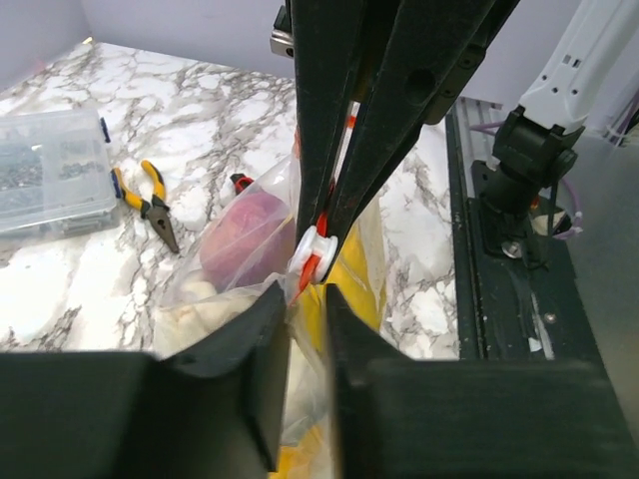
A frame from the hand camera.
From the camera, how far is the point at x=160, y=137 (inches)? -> About 22.6 in.
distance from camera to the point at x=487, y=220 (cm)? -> Roughly 51.9 cm from the viewpoint.
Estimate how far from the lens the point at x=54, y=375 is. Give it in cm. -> The camera is 3.2 cm from the point at x=54, y=375.
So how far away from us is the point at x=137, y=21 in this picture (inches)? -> 29.6 in or so.
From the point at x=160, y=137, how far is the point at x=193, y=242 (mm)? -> About 221 mm.
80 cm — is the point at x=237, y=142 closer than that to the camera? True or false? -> true
